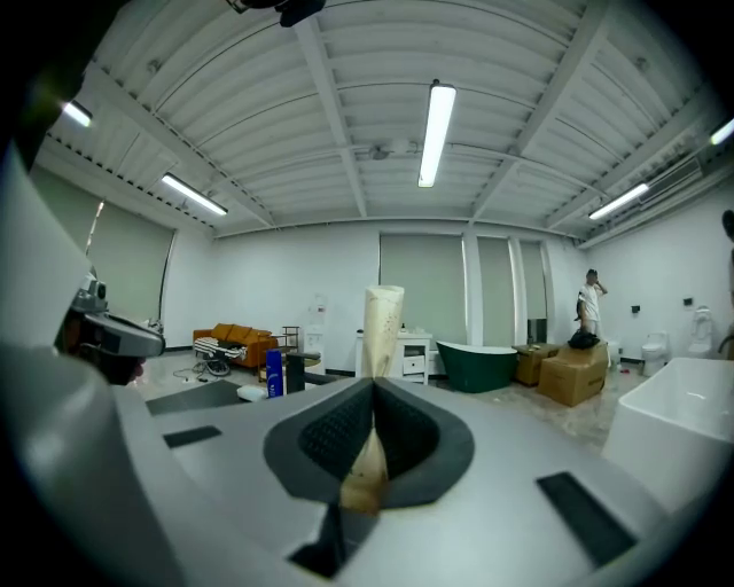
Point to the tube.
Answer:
(382, 326)

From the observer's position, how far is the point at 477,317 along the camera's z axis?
8.874 ft

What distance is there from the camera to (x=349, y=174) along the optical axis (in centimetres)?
192.1

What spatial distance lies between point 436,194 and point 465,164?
2.377 feet

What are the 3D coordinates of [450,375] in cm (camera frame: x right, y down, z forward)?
(113.1, 123.7, 226.7)

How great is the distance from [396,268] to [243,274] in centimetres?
324.2

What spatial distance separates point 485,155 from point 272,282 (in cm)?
403.6

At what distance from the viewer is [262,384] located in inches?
81.02

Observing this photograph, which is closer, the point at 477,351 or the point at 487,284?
the point at 477,351

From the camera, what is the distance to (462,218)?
9.091 feet

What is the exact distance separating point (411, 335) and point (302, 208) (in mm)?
2927

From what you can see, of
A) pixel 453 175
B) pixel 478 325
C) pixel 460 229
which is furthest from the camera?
pixel 460 229

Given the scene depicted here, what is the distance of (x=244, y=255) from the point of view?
10.859 ft

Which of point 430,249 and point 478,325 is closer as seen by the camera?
point 478,325

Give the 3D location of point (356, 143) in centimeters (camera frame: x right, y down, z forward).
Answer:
(-19.7, -170.6, 163.0)

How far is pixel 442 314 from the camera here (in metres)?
2.907

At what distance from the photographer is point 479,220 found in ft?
9.034

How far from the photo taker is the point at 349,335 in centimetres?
287.8
